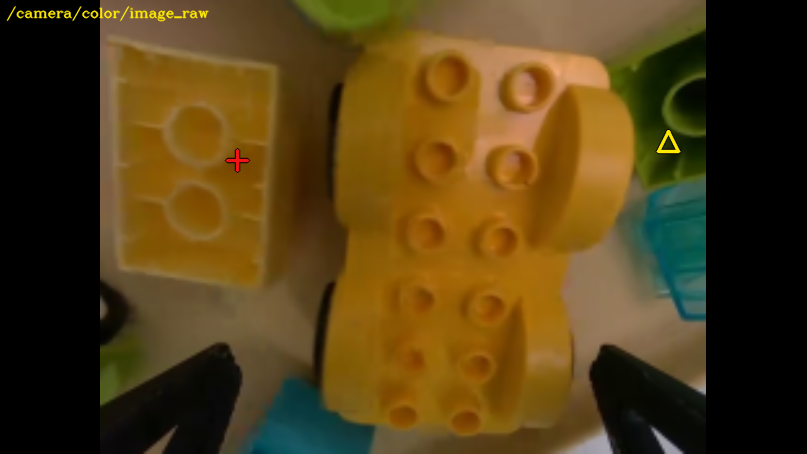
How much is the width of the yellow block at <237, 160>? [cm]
Around 3.3cm across.

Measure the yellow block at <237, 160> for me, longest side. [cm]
I'd put the yellow block at <237, 160> at 4.7cm.

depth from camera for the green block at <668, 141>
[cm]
About 9.0cm from the camera.

